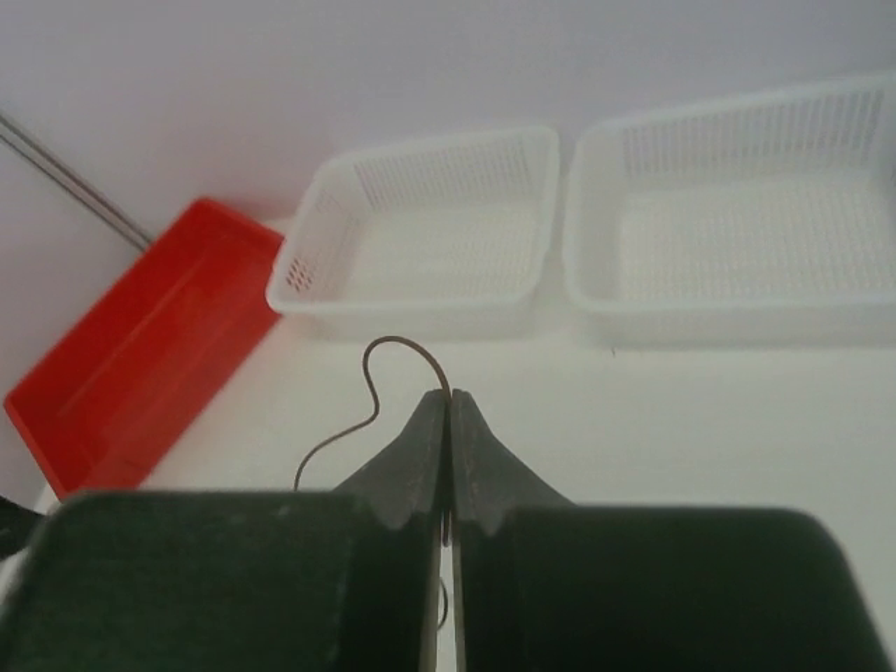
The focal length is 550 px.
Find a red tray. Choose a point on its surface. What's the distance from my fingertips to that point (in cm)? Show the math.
Where the fingertips would meet: at (444, 408), depth ≈ 14.9 cm
Red tray: at (114, 395), depth ≈ 84.8 cm
Forward = object depth - fingertip depth = 84.8 - 14.9 = 69.9 cm
Right of the fingertips ≈ -52.4 cm
Down from the fingertips ≈ 6.4 cm
Straight-line distance = √(forward² + right² + down²) = √(69.9² + (-52.4)² + 6.4²) = 87.6 cm
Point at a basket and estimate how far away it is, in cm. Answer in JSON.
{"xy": [730, 223], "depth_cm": 62.3}
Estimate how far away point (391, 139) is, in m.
0.747
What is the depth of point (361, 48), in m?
0.636
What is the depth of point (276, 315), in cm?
78.9
